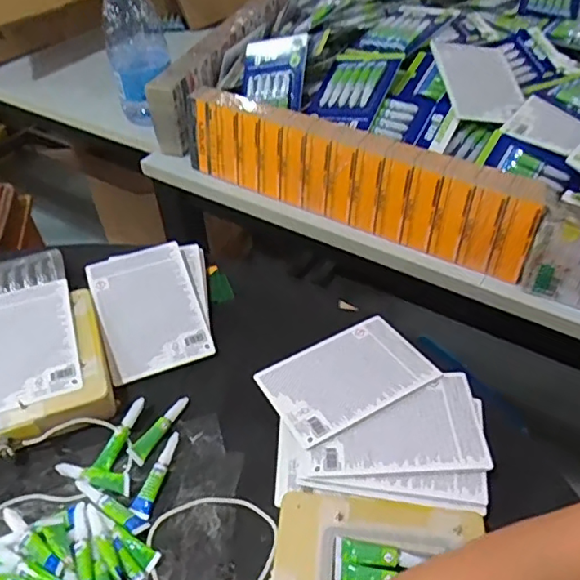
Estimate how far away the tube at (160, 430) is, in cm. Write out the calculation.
Edge pixels: (183, 396), (134, 462)
True span: about 8.3 cm
Apparent span = sqrt((183 - 134)^2 + (462 - 396)^2) = 82 px
Focal length: about 560 px
Distance from the camera = focal length * true span / apparent span = 560 * 8.3 / 82 = 56.7 cm
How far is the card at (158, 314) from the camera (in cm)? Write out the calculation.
Edge pixels: (140, 250), (171, 369)
True span: about 14.5 cm
Apparent span = sqrt((171 - 140)^2 + (369 - 250)^2) = 123 px
Distance from the camera = focal length * true span / apparent span = 560 * 14.5 / 123 = 66.0 cm
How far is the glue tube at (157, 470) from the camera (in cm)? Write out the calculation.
Edge pixels: (175, 431), (141, 518)
True span: about 8.9 cm
Apparent span = sqrt((175 - 141)^2 + (518 - 431)^2) = 93 px
Distance from the camera = focal length * true span / apparent span = 560 * 8.9 / 93 = 53.6 cm
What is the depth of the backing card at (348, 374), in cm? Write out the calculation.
Edge pixels: (277, 414), (408, 342)
True span: about 16.0 cm
Apparent span = sqrt((408 - 277)^2 + (414 - 342)^2) = 149 px
Distance from the camera = focal length * true span / apparent span = 560 * 16.0 / 149 = 60.1 cm
